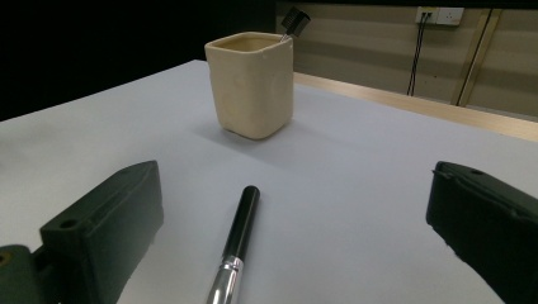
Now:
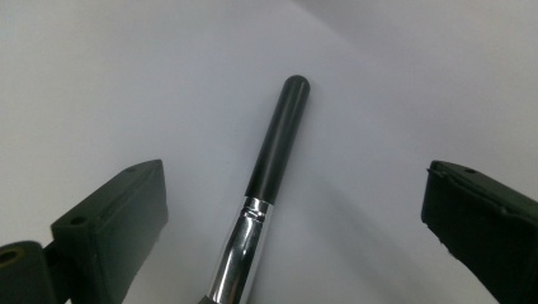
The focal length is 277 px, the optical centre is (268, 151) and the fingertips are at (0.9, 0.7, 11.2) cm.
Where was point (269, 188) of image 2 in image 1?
[242, 249]
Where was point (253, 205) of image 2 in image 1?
[230, 261]
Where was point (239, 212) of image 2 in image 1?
[218, 267]
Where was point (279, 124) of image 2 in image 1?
[244, 207]
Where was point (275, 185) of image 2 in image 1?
[244, 250]
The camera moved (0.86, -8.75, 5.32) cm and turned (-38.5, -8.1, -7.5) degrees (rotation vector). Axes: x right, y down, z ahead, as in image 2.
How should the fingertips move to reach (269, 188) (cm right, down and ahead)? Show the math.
Match in image 1: (242, 249)
Lens distortion: small
Corrected for the turn = (242, 249) rotated by (38.5, 8.1, 7.5) degrees = (283, 54)
Shift in y = 54 - 188 = -134 px
Pixels from centre = 54 - 151 = -97 px
Depth = (focal length * move down - pixels from centre * move ahead) / shift = (277 * (-8.75) - (-97) * 5.32) / (-134) = (-2423.75 - (-516.04)) / (-134) = -1907.71 / (-134) = 14.2 cm
Right of the camera = (x - centre x) * depth / focal length = (269 - 268) * 14.2 / 277 = 0.1 cm
Down from the camera = (y - centre y) * depth / focal length = (188 - 151) * 14.2 / 277 = 1.9 cm
From the fingertips = (right, down, depth) - fingertips = (0.1, 1.9, 14.2) - (0.9, 0.7, 11.2) = (-0.8, 1.2, 3.0) cm
Would closing now pinch that exact spot? no
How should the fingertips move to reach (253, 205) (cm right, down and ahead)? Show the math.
Match in image 1: (230, 261)
Lens distortion: small
Corrected for the turn = (230, 261) rotated by (38.5, 8.1, 7.5) degrees = (270, 64)
Shift in y = 64 - 205 = -141 px
Pixels from centre = 64 - 151 = -87 px
Depth = (focal length * move down - pixels from centre * move ahead) / shift = (277 * (-8.75) - (-87) * 5.32) / (-141) = (-2423.75 - (-462.84)) / (-141) = -1960.91 / (-141) = 13.9 cm
Right of the camera = (x - centre x) * depth / focal length = (253 - 268) * 13.9 / 277 = -0.8 cm
Down from the camera = (y - centre y) * depth / focal length = (205 - 151) * 13.9 / 277 = 2.7 cm
From the fingertips = (right, down, depth) - fingertips = (-0.8, 2.7, 13.9) - (0.9, 0.7, 11.2) = (-1.7, 2.0, 2.7) cm
Would closing now pinch that exact spot? no
